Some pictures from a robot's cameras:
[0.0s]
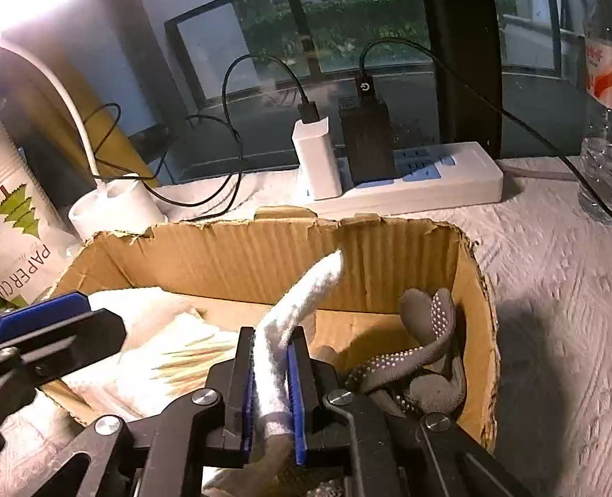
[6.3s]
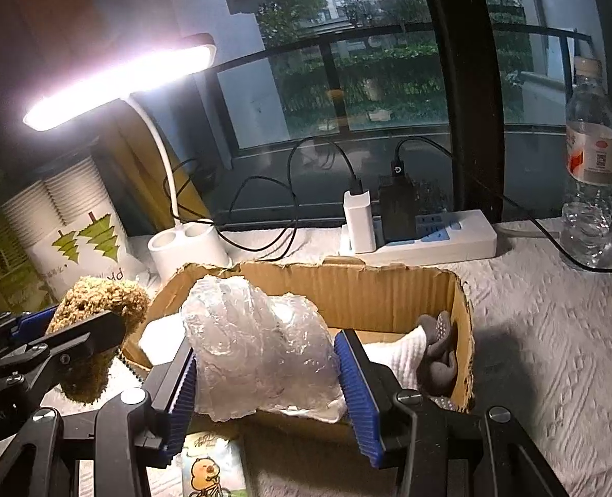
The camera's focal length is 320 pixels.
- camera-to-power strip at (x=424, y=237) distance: 347 millimetres
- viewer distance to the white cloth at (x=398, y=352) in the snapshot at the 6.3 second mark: 188 millimetres
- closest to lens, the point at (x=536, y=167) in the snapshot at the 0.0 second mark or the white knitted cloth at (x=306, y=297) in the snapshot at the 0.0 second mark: the white knitted cloth at (x=306, y=297) in the snapshot at the 0.0 second mark
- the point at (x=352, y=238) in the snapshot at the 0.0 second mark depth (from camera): 164 millimetres
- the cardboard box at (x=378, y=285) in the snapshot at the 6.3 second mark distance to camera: 254 millimetres
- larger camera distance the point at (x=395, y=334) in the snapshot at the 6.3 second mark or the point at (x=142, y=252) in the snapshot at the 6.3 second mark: the point at (x=142, y=252) in the snapshot at the 6.3 second mark
